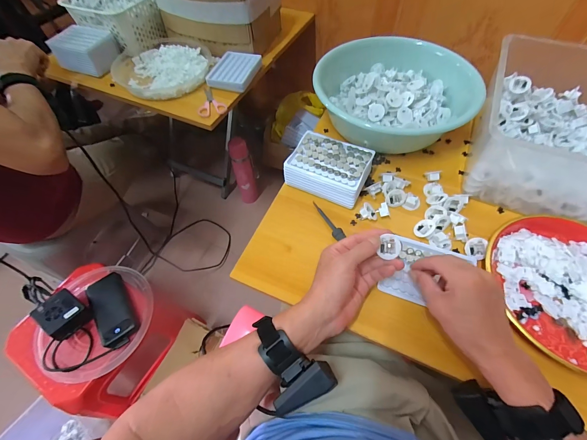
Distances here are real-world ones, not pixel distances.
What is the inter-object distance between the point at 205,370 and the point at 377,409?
0.690 ft

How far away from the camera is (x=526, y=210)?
1.429 ft

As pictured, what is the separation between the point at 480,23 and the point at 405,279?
26.80 inches

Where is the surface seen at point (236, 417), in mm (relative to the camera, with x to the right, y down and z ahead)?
(-60, 207, 287)

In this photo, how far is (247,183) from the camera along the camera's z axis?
944 mm

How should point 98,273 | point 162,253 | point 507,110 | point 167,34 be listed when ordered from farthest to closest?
point 162,253
point 167,34
point 98,273
point 507,110

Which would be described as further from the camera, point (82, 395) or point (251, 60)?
point (251, 60)

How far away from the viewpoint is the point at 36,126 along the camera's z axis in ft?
1.242

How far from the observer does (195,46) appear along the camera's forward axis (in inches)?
25.80

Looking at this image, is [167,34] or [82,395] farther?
[167,34]

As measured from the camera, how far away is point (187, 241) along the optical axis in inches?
38.21

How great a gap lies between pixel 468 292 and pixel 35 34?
1068 millimetres

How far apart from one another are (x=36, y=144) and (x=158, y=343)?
0.529m

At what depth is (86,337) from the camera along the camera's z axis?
21.80 inches

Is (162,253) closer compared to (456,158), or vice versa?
(456,158)

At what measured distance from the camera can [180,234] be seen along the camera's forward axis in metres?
0.984

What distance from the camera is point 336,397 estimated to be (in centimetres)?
34.5

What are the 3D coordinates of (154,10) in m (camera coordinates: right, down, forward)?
(-0.324, -0.488, 0.638)

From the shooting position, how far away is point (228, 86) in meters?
0.611

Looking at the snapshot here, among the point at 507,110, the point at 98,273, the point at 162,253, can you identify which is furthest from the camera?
the point at 162,253

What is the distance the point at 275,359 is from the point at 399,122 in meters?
0.456

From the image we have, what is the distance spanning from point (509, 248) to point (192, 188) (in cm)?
96.8

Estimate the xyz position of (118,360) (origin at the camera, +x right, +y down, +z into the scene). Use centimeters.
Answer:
(-34.5, 27.6, 53.9)
